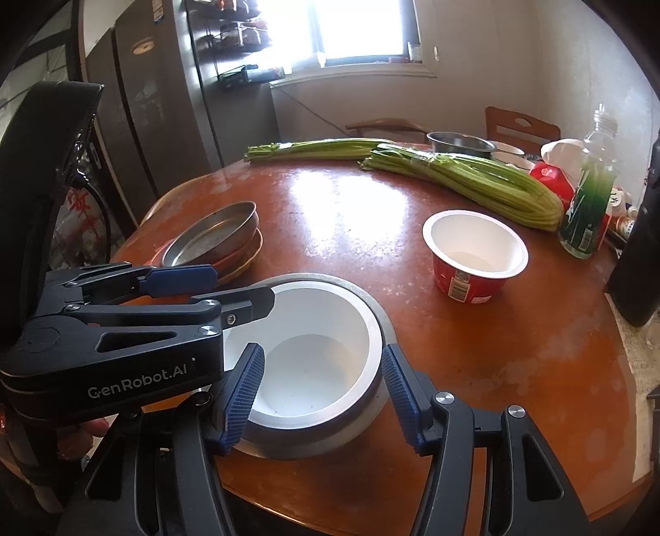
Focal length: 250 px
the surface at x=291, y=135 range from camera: 134 centimetres
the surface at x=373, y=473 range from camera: 13 centimetres
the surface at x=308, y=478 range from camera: 13 centimetres
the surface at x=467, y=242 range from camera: 25 centimetres
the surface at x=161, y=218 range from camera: 48 centimetres
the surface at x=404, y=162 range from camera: 43 centimetres
